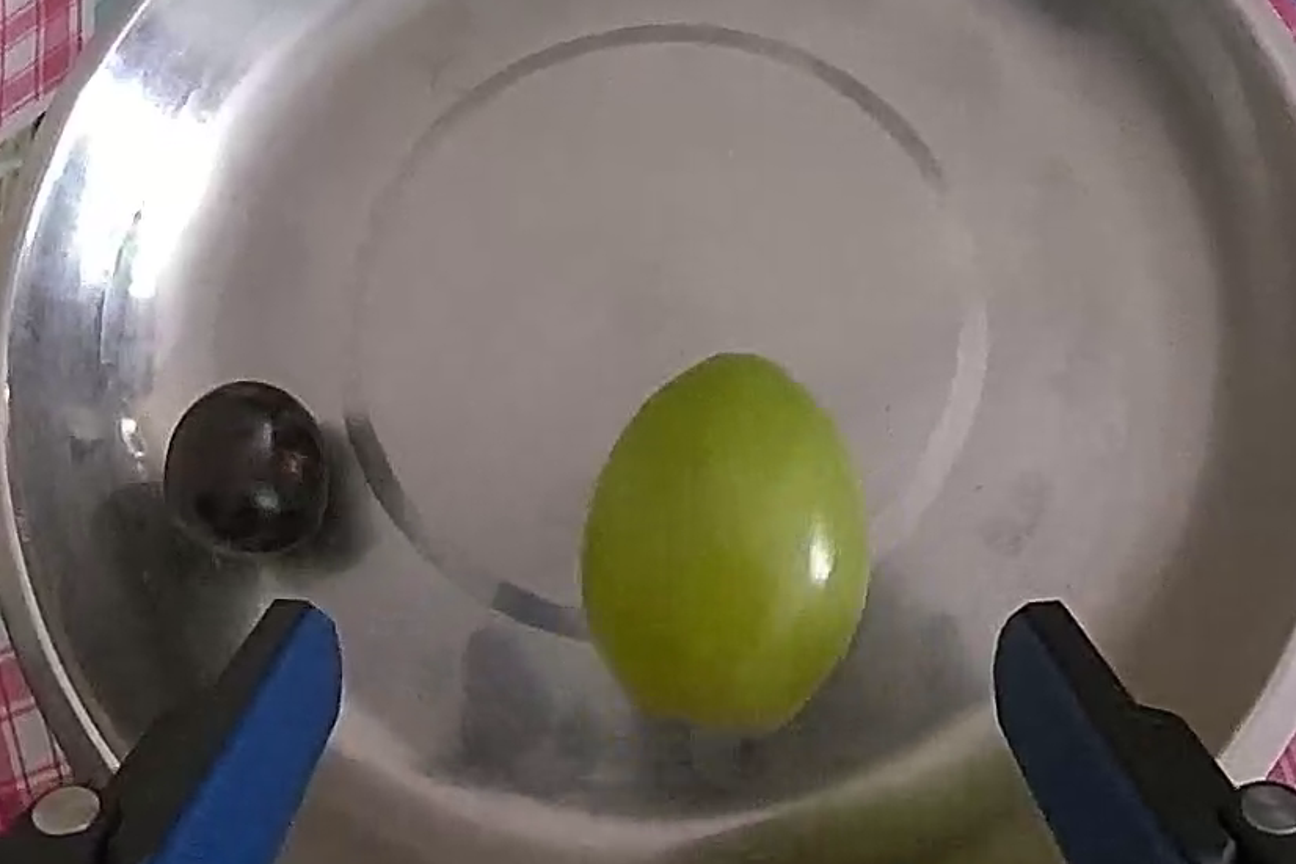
How wide do my fingers need to spread to hold the green fruit at pixel x=722, y=555?
Answer:
Probably around 38 mm.
Distance of the silver metal tray at pixel x=607, y=60 from the lens?
Answer:
Looks like 178 mm.
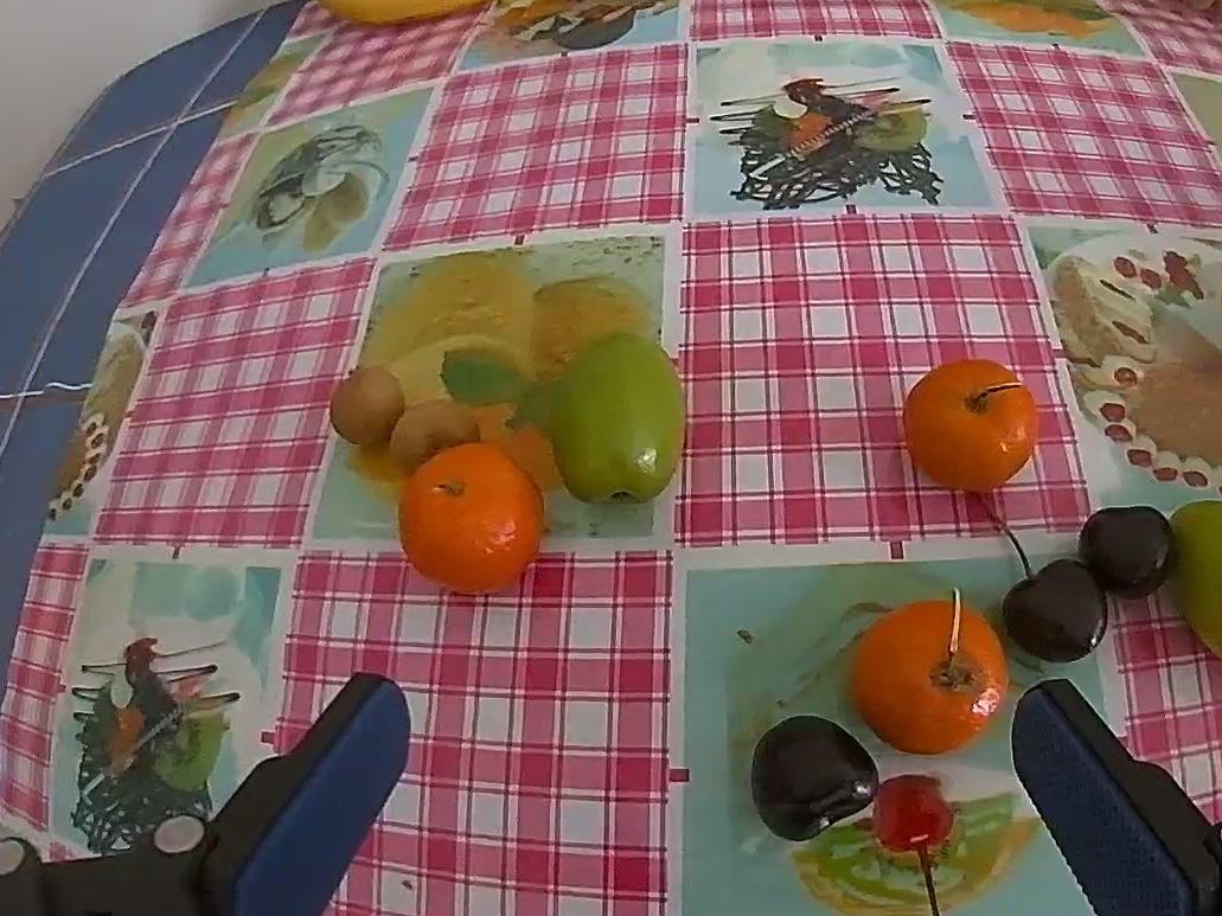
How wide do my fingers need to spread to hold the green oval mango at pixel x=616, y=415?
Answer:
Probably around 36 mm.
Distance of the red cherry at pixel x=913, y=815 from the lens?
Answer:
Looks like 160 mm.
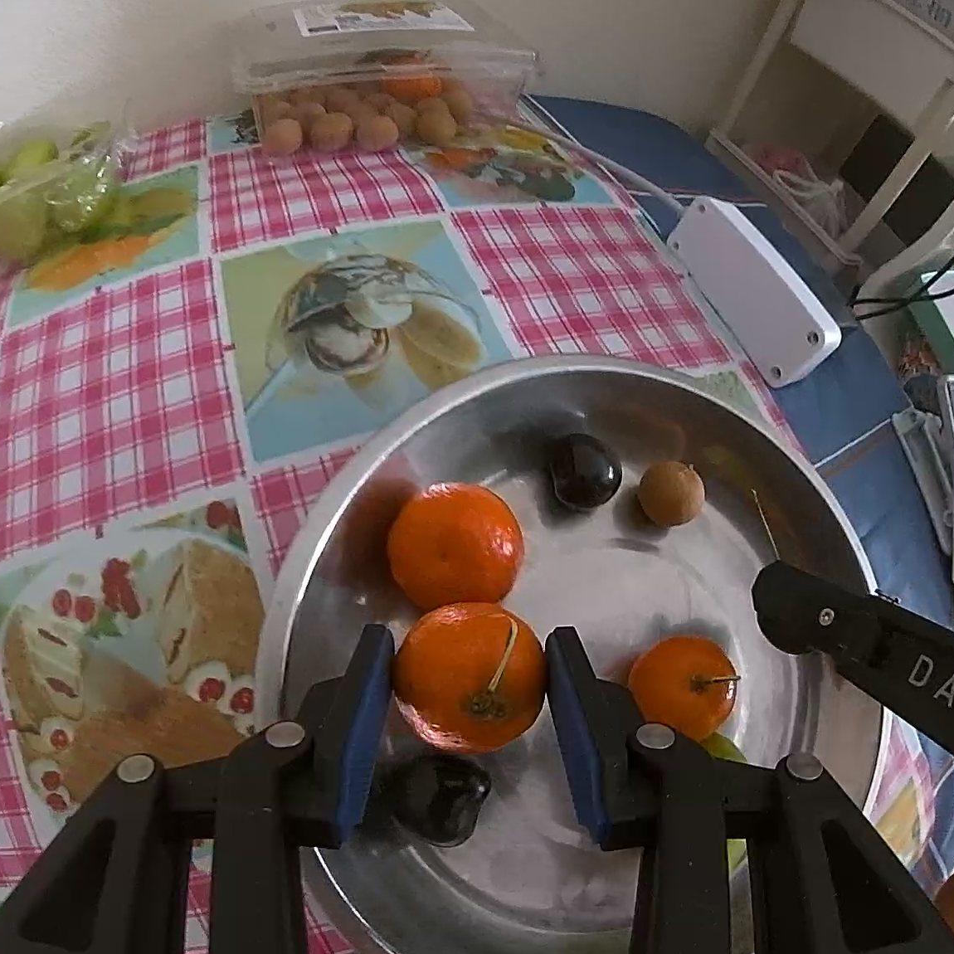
How wide do my fingers need to spread to hold the dark cherry at pixel x=581, y=464?
Answer:
Probably around 25 mm.
Distance of the steel bowl at pixel x=526, y=910 from the lens?
Answer:
Looks like 126 mm.
